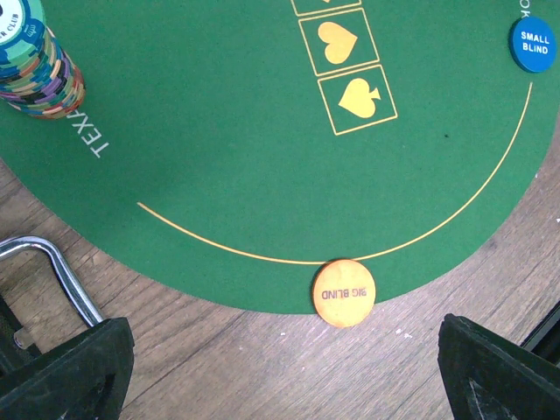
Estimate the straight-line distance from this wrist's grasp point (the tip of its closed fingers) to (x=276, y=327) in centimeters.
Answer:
15.3

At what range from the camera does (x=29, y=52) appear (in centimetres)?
13.6

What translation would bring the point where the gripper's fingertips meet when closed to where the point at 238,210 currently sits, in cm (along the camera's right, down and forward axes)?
(-3.1, -3.6, 13.9)

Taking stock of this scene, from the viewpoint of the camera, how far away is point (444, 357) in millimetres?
91

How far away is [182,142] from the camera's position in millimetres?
226

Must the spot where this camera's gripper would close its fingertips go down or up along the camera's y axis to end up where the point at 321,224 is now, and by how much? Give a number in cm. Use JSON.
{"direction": "up", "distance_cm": 2.6}

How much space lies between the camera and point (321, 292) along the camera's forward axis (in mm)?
244

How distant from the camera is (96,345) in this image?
7.7cm

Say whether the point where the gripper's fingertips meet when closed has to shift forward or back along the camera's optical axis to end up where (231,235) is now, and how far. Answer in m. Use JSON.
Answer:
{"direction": "forward", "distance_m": 0.138}

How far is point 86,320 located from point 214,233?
0.092 metres

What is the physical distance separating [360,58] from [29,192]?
0.243 metres

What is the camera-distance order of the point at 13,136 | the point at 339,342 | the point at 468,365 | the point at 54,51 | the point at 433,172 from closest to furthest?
1. the point at 468,365
2. the point at 54,51
3. the point at 13,136
4. the point at 339,342
5. the point at 433,172

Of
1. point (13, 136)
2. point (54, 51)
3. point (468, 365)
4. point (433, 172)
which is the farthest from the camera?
point (433, 172)

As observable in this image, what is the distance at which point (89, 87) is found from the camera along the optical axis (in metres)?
0.213

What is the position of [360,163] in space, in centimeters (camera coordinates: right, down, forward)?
(5.8, -3.7, 25.8)

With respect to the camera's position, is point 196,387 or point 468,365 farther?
point 196,387

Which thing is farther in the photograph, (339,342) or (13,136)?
(339,342)

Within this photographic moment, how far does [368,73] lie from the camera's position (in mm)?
262

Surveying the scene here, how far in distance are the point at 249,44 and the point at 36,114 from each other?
0.140 metres

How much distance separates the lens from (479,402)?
3.13 inches

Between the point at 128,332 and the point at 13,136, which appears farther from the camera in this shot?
the point at 13,136

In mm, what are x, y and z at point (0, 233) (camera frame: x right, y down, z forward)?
(-168, 12, 201)

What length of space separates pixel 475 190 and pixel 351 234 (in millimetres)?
119

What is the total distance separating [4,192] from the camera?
202 millimetres

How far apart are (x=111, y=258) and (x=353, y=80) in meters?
0.212

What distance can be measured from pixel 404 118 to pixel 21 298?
289mm

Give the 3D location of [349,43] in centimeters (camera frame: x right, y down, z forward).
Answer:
(5.0, -12.9, 25.8)
